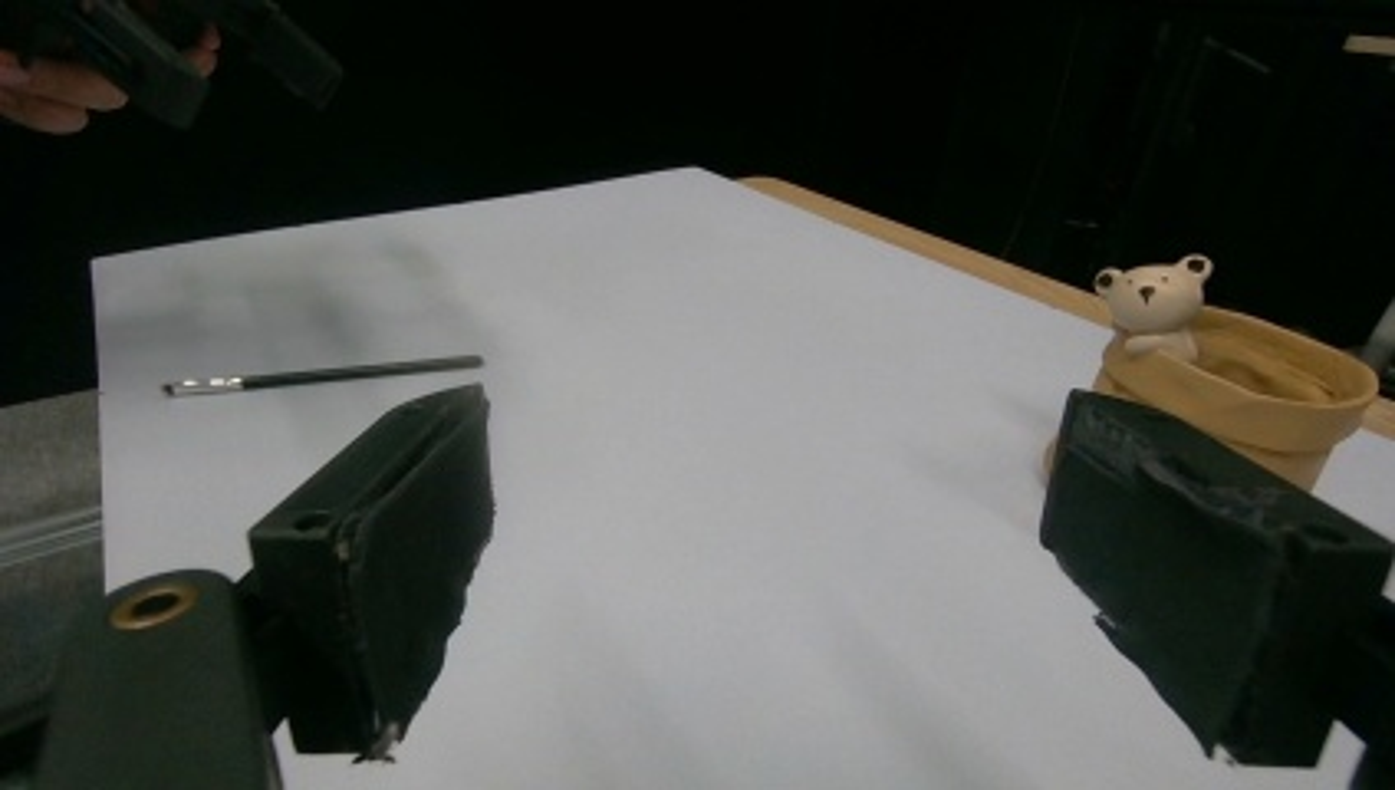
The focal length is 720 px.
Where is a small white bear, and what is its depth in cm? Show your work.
Pixel: (1149, 294)
Edge pixels: (1144, 351), (1155, 263)
Apparent size = sqrt((1155 - 1144)^2 + (351 - 263)^2) = 89 px
Actual size ≈ 3.1 cm
Depth = focal length * actual size / apparent size = 720 * 3.1 / 89 = 25.1 cm
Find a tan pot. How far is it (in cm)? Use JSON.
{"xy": [1261, 416], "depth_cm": 22.8}
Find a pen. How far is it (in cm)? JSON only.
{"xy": [212, 386], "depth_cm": 35.0}
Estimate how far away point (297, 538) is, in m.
0.064
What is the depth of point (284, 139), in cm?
100.7
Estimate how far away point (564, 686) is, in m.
0.216
